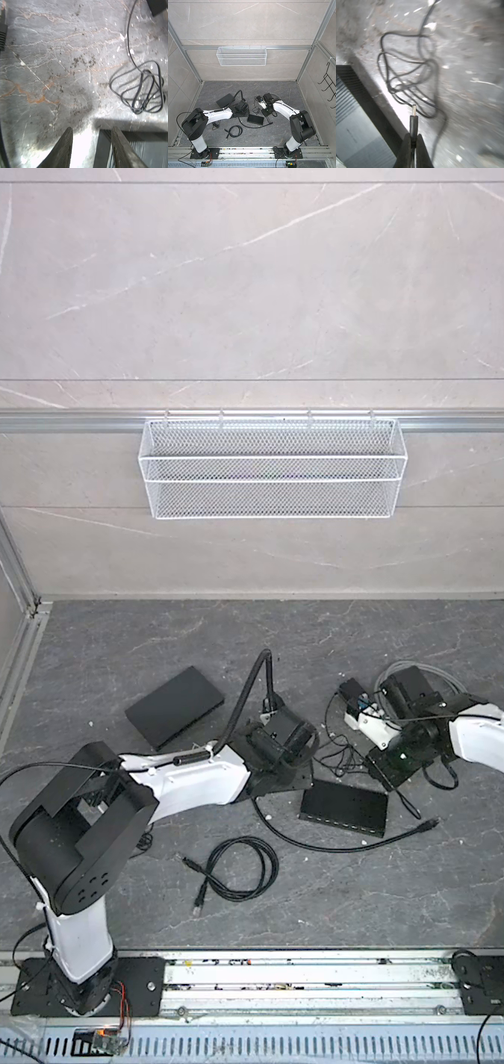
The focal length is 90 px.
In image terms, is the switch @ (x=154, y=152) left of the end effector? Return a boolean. False
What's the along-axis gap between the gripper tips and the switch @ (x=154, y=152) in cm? 0.7 centimeters
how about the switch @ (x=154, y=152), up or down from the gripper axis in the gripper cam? Down
